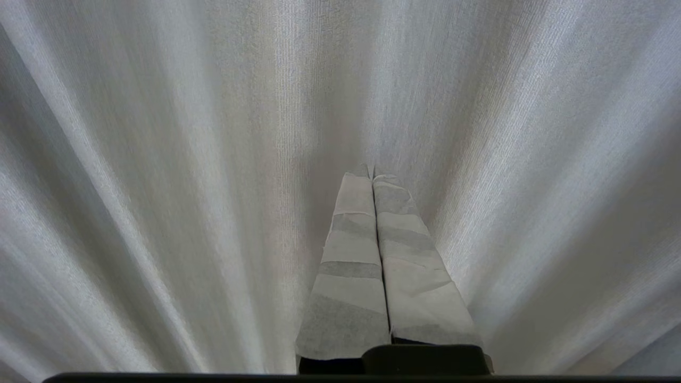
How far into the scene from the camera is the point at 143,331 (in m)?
0.879

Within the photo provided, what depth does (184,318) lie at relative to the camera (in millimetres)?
864

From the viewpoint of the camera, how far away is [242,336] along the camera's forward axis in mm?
911

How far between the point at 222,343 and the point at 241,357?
3.04 inches

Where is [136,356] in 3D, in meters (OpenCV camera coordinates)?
(-0.561, 0.440, 0.941)

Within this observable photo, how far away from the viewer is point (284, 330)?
887mm

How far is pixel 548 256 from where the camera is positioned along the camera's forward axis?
0.728 meters

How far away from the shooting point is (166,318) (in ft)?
2.820

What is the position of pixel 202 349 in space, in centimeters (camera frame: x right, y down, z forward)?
(-38.4, 42.5, 95.4)

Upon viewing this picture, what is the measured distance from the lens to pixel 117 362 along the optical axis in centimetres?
95.6

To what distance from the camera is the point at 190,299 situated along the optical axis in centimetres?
81.2
